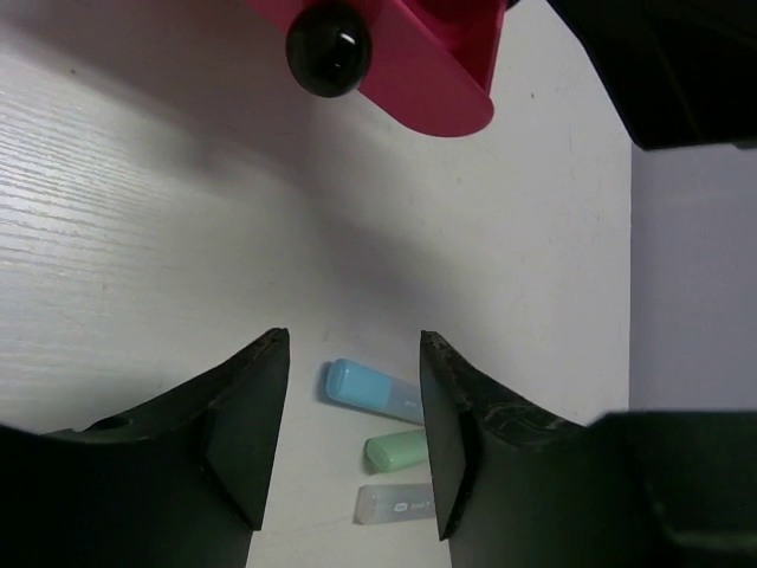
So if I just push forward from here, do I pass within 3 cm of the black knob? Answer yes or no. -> no
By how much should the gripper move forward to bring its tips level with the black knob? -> about 8 cm
